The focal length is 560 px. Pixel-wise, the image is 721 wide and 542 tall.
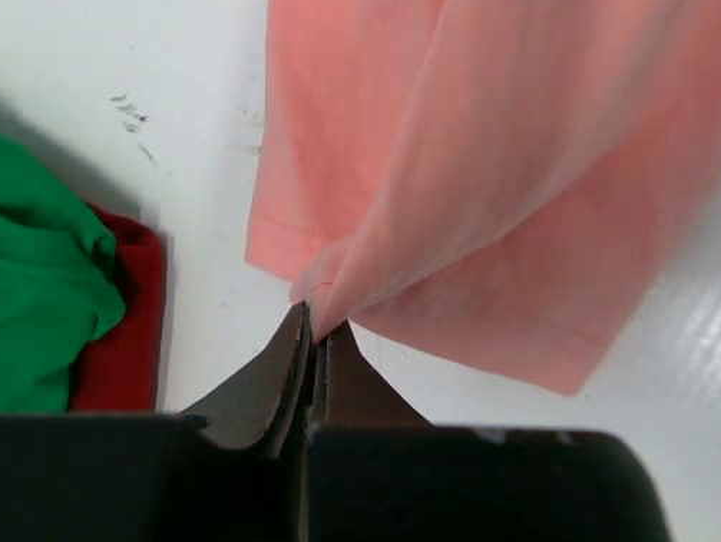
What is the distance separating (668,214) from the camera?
189 mm

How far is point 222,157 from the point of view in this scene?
0.27m

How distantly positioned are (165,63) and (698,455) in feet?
0.93

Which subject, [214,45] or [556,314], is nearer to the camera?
[556,314]

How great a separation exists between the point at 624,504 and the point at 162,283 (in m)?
0.30

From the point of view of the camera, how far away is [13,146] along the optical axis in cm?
29.7

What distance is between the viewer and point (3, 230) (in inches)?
10.63

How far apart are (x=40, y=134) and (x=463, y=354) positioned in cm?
27.4

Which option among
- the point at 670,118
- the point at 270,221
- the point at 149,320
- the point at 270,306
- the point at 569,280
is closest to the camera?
the point at 670,118

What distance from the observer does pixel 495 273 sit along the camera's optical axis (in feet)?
0.69

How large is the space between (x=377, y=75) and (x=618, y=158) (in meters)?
0.09

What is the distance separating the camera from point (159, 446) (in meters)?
0.03

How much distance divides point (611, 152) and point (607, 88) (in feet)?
0.07

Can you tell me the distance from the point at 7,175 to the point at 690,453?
340 millimetres

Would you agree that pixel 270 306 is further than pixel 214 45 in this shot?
Yes

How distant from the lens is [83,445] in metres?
0.03

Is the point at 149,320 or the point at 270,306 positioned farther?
the point at 149,320

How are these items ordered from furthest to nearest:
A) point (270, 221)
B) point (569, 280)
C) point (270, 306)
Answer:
point (270, 306) → point (270, 221) → point (569, 280)

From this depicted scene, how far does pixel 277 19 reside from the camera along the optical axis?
22.6 centimetres

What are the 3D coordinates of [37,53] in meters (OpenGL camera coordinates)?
(-0.182, 0.122, -0.303)

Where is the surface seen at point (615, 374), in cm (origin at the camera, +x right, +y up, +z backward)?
(9.7, -4.0, -21.8)

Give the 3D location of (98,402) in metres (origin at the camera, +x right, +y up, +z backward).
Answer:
(-0.150, -0.075, -0.317)

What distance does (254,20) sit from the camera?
24.0cm
